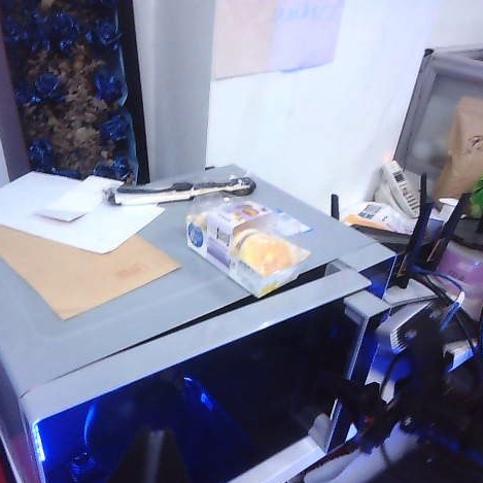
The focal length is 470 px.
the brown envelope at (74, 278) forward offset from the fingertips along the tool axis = 34.0cm
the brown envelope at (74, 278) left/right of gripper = Left
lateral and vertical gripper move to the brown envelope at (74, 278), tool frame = Left: 12.5cm; down: 18.1cm
